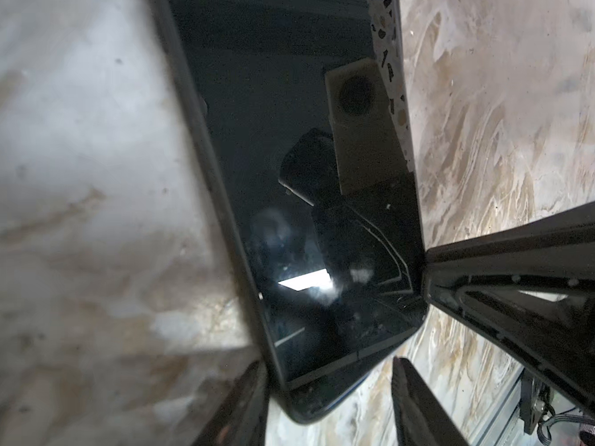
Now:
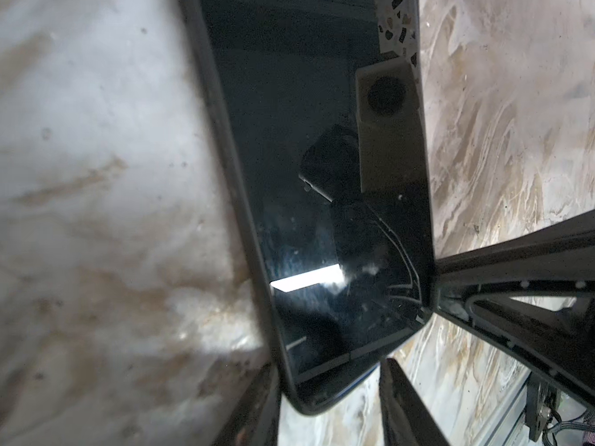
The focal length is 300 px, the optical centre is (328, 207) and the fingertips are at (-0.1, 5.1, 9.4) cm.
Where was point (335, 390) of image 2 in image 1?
[329, 398]
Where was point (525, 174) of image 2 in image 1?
[516, 174]
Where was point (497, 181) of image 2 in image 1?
[487, 183]
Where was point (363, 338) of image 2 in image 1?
[355, 345]
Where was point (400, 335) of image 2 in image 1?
[393, 341]
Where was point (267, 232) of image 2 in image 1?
[255, 250]
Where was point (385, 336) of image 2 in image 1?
[377, 343]
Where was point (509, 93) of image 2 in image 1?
[497, 95]
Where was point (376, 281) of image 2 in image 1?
[367, 289]
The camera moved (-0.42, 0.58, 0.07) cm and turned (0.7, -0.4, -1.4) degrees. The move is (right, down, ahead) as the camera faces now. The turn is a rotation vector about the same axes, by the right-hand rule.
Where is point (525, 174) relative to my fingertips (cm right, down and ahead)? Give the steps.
Same point in image 1: (516, 174)
Lens distortion: small
Without the rotation = (516, 174) rotated by (-0.7, 0.4, 1.4) degrees = (519, 182)
Parallax in y = 182 - 174 = 8 px, too small to triangulate
Depth ≈ 23.2 cm
Right of the camera ≈ 15.3 cm
Down from the camera ≈ -2.4 cm
Offset = (right, down, depth) - fingertips = (15.3, -2.4, 23.2) - (-0.1, 5.1, 9.4) = (15.4, -7.5, 13.8) cm
Between the fingers? no
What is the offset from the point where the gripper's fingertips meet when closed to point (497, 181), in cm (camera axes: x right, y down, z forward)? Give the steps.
Same point in image 1: (487, 183)
Lens distortion: small, but non-square pixels can throw off triangulation
Depth ≈ 19.9 cm
Right of the camera = (x - centre x) * depth / focal length = (497 - 328) * 19.9 / 300 = 11.2 cm
Down from the camera = (y - centre y) * depth / focal length = (181 - 207) * 19.9 / 300 = -1.7 cm
Offset = (right, down, depth) - fingertips = (11.2, -1.7, 19.9) - (-0.1, 5.1, 9.4) = (11.3, -6.8, 10.5) cm
Between the fingers? no
